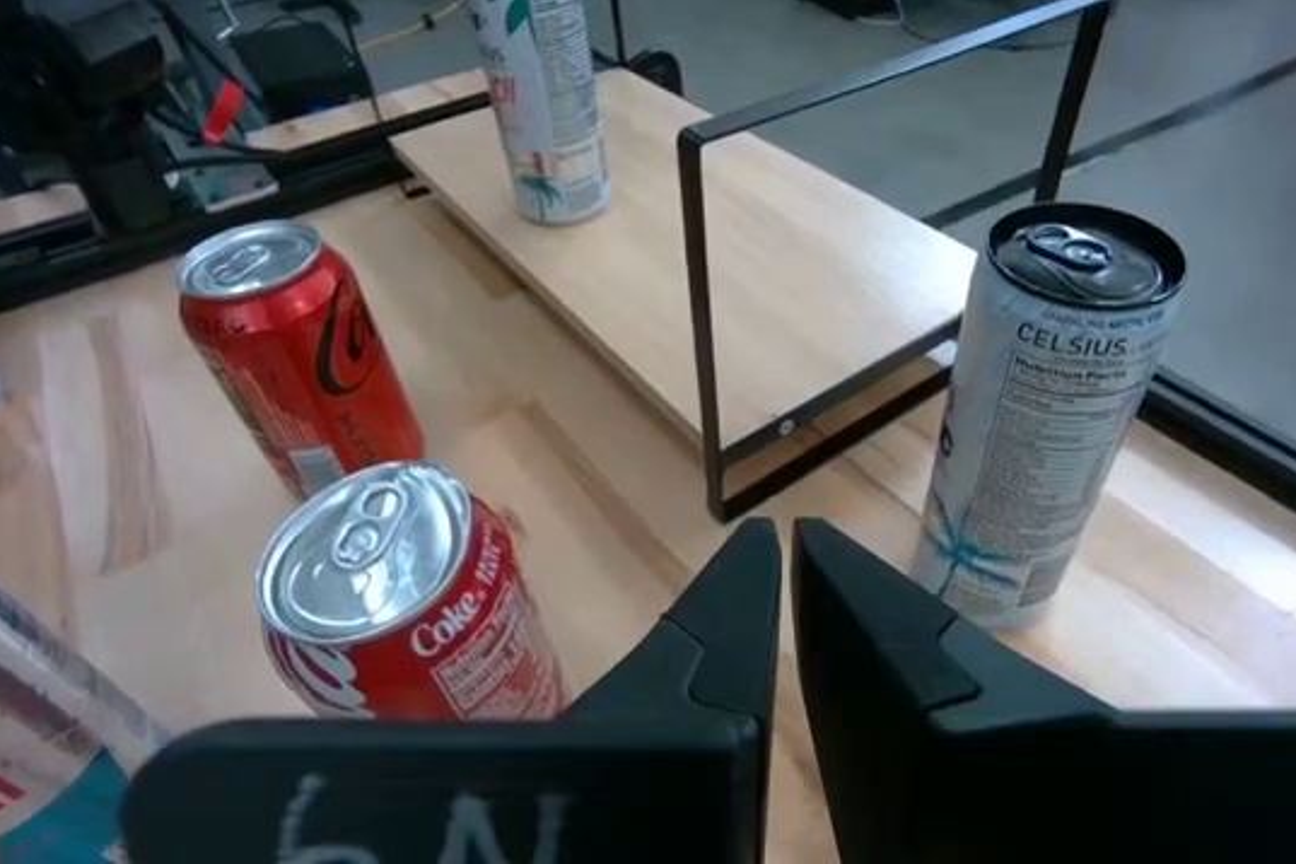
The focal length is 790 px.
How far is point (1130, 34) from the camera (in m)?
3.019
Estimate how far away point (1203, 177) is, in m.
2.215
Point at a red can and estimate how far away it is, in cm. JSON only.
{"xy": [273, 307], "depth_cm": 29.1}
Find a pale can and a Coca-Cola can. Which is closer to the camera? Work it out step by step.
Pale can: at (1082, 269), depth ≈ 21.4 cm
Coca-Cola can: at (406, 638), depth ≈ 18.5 cm
Comparison: 18.5 < 21.4
Closer to the camera: Coca-Cola can
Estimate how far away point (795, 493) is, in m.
0.365
